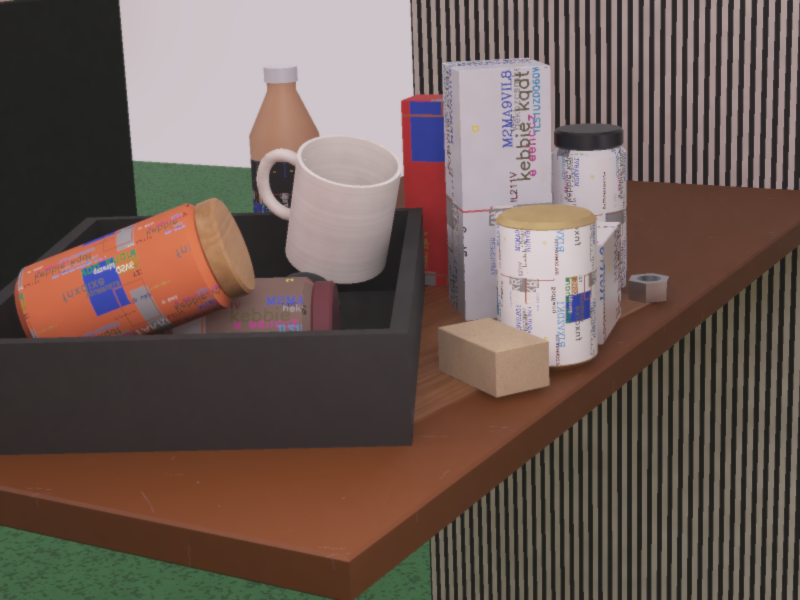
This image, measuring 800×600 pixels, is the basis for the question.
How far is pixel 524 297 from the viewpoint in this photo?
1078mm

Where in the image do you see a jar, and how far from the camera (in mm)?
(139, 277), 967 mm

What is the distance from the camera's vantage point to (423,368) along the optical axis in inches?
43.60

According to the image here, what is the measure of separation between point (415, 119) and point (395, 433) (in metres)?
0.428

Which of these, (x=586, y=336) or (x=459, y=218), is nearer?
(x=586, y=336)

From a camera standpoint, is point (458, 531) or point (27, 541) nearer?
point (458, 531)

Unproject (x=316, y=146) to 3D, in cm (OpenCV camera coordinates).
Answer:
(-6.7, -12.3, 119.9)

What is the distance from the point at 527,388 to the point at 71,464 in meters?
0.315

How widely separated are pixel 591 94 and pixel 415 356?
0.841m

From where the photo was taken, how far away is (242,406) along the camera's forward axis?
3.137 feet

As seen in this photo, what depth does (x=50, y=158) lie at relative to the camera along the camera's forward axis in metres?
4.290

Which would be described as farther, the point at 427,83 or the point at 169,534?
the point at 427,83

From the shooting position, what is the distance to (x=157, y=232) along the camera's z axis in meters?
0.973

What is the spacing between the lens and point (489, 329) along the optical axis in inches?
42.48

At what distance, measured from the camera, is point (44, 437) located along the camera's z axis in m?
0.967

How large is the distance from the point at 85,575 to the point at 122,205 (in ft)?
6.927

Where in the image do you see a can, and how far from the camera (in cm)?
(550, 278), 106.9 cm

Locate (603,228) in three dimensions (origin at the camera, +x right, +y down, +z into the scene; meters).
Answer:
(0.161, -0.056, 1.183)

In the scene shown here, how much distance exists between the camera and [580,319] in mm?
1084
